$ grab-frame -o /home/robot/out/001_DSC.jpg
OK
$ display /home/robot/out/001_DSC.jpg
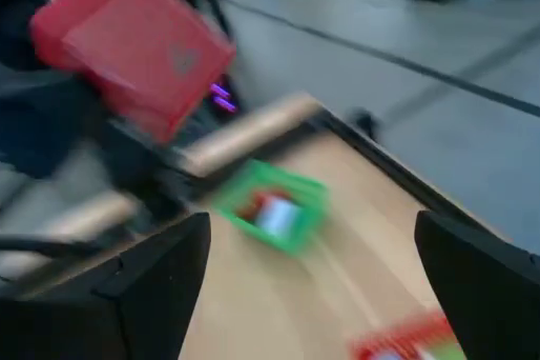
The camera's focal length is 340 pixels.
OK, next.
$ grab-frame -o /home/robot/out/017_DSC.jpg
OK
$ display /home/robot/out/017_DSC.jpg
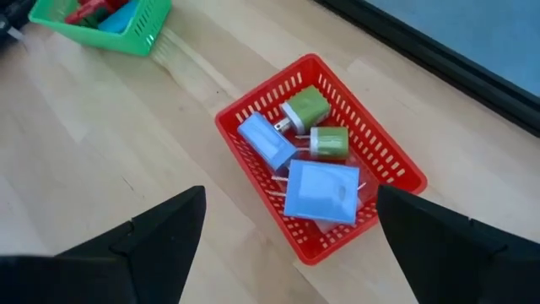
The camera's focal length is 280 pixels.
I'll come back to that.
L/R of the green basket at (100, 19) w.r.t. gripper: left
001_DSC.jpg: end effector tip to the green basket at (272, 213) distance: 42 centimetres
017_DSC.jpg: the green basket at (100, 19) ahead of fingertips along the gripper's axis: 32 centimetres
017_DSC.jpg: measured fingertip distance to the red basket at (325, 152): 15 centimetres
